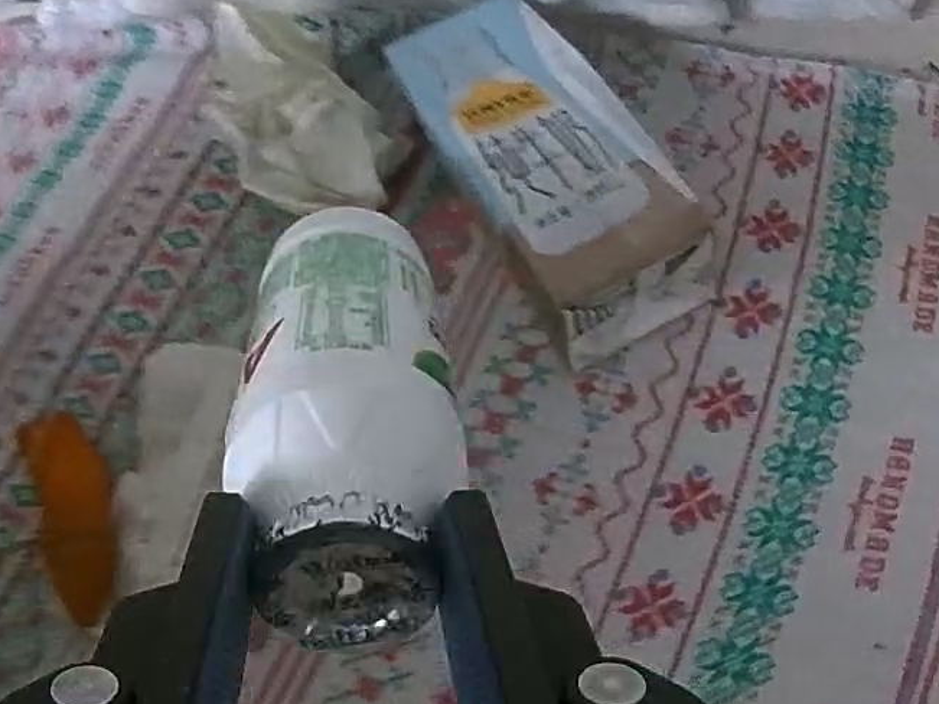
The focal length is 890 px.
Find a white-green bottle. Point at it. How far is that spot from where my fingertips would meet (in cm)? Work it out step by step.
Where the fingertips would meet: at (356, 539), depth ≈ 12.9 cm
White-green bottle: at (345, 453), depth ≈ 12.2 cm
Forward = object depth - fingertip depth = 12.2 - 12.9 = -0.7 cm
Right of the fingertips ≈ -0.2 cm
Down from the fingertips ≈ -1.4 cm
Straight-line distance = sqrt(forward^2 + right^2 + down^2) = sqrt((-0.7)^2 + (-0.2)^2 + (-1.4)^2) = 1.6 cm
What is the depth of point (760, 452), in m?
0.202
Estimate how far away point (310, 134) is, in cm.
26.8
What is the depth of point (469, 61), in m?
0.268
